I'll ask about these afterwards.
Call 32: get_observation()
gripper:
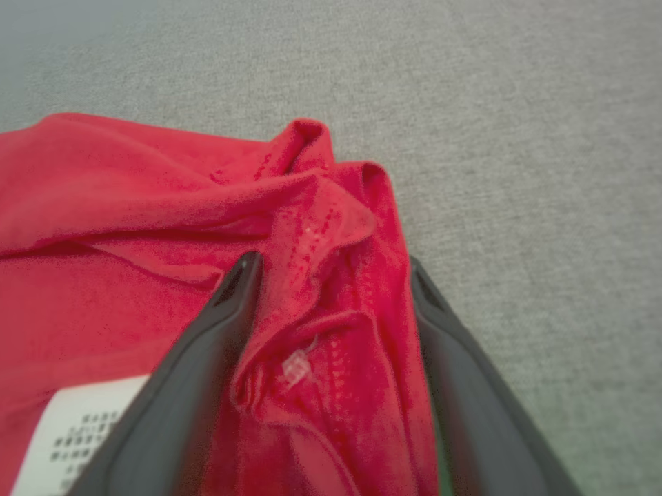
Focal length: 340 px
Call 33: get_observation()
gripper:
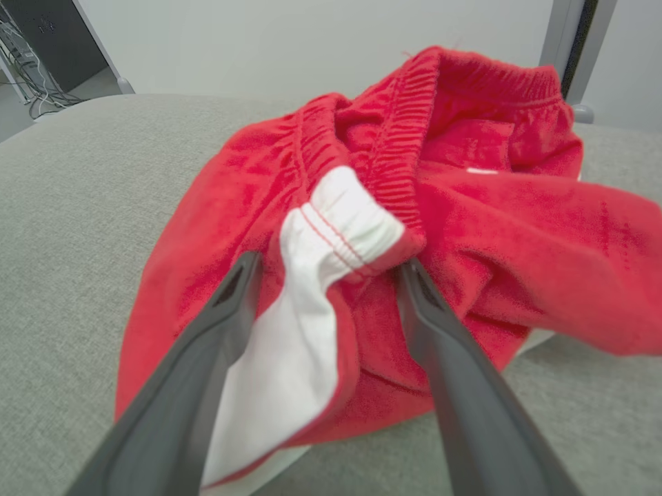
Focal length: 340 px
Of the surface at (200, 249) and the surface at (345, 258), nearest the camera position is the surface at (345, 258).
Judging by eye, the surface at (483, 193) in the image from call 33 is 4.4 inches from the camera.
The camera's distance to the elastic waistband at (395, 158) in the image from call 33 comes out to 4.2 inches.
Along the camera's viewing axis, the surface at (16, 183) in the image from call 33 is 11.2 inches out.
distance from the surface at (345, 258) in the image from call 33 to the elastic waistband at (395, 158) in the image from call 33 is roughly 1.5 inches
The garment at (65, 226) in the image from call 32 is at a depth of 4.2 inches.
